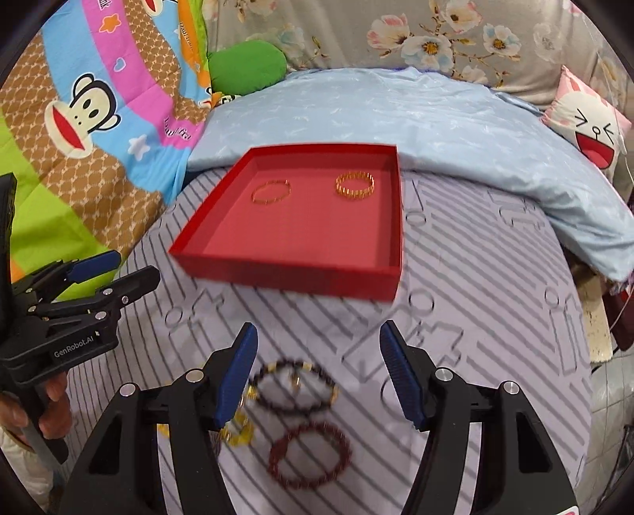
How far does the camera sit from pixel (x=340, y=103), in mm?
513 mm
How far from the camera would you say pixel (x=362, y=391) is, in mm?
177 mm
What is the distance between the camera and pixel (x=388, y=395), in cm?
17.2 cm
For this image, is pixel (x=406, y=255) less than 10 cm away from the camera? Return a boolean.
false
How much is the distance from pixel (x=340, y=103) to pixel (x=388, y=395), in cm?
61.5 cm
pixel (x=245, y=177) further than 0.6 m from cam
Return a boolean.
false
